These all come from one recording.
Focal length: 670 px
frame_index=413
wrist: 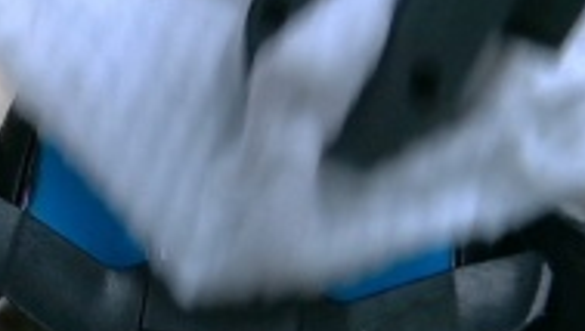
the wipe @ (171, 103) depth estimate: 0.07 m
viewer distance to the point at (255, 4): 0.06 m
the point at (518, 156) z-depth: 0.07 m
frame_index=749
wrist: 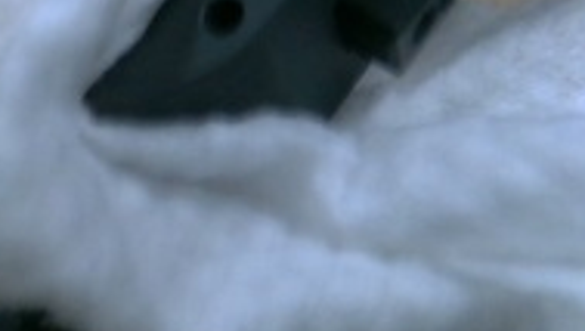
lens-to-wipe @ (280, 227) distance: 0.06 m
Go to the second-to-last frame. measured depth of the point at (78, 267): 0.07 m
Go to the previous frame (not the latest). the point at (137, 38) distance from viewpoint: 0.07 m
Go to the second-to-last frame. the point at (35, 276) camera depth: 0.07 m
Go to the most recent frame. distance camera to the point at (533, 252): 0.06 m
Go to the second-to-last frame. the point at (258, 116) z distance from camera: 0.06 m
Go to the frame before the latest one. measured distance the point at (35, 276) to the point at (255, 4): 0.04 m
